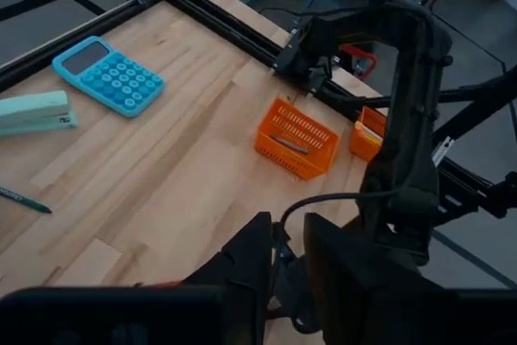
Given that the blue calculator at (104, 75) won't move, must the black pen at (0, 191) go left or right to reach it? Right.
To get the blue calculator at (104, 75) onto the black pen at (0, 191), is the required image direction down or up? Down.
